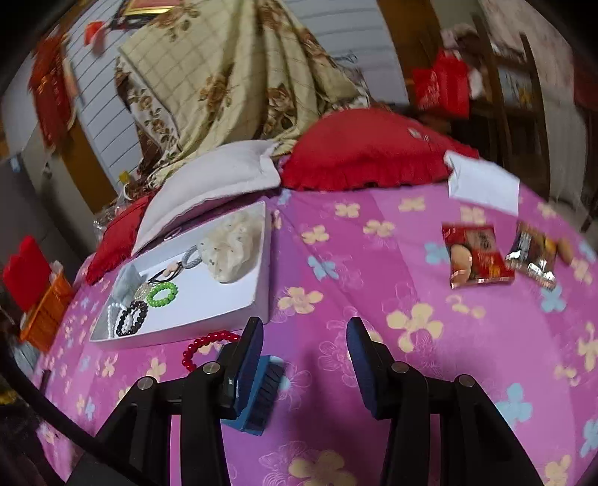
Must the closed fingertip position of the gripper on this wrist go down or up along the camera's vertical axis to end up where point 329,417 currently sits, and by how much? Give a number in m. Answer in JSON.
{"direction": "down", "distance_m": 0.071}

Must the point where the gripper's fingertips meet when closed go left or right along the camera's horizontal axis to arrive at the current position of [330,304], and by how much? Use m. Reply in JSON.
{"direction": "right", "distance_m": 0.026}

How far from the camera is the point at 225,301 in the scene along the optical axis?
0.262 meters

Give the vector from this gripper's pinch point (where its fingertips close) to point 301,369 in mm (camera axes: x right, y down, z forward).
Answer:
(-1, 48, 44)

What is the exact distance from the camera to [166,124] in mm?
814

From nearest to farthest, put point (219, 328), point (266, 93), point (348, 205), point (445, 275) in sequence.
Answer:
point (445, 275)
point (219, 328)
point (348, 205)
point (266, 93)

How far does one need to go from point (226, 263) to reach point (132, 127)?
128.9 cm

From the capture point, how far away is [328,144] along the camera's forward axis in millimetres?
389

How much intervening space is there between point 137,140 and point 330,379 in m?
1.444

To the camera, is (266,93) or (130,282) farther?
(266,93)

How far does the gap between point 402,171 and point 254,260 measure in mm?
261

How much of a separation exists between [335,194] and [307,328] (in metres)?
0.244

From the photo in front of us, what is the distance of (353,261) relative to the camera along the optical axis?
24.3 cm

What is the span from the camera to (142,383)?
0.061 metres

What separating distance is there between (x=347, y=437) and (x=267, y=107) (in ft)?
3.370

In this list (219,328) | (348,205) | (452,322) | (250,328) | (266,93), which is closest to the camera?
(250,328)

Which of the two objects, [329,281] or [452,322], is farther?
[329,281]

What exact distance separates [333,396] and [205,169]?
1.636 ft

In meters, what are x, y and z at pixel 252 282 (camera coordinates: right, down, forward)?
(-0.058, 0.020, 0.270)

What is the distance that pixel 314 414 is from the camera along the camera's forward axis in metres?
0.143

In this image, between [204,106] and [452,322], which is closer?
[452,322]

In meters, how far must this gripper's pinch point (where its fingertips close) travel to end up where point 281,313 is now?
0.095

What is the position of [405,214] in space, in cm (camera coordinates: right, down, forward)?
(13.5, -6.6, 27.3)

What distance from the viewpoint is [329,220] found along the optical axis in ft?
1.029

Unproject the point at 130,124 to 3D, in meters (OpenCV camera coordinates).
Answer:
(-0.955, -0.792, 0.839)

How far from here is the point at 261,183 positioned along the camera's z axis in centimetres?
41.6

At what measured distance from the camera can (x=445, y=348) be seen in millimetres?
143
